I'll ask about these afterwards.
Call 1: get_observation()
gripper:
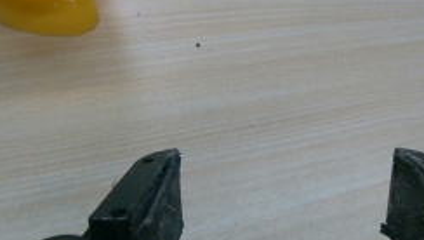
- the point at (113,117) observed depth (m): 0.17
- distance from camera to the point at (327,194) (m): 0.15
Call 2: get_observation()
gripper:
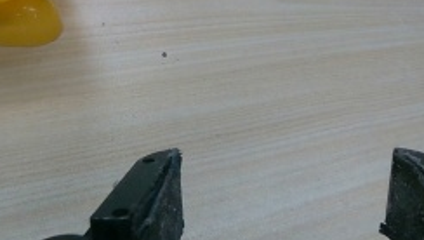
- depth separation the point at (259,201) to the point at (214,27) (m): 0.07
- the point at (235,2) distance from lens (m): 0.24
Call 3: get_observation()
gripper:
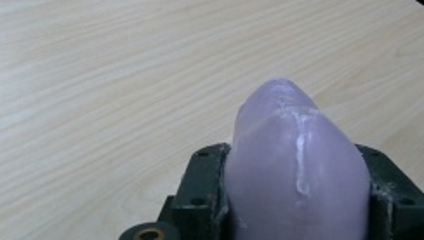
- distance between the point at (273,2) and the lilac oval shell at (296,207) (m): 0.40
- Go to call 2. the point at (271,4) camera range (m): 0.24
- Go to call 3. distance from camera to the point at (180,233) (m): 0.07
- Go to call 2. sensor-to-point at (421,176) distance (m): 0.08
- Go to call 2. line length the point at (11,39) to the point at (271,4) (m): 0.14
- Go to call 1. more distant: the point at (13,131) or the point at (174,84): point at (174,84)
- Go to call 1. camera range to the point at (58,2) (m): 0.18
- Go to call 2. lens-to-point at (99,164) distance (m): 0.15
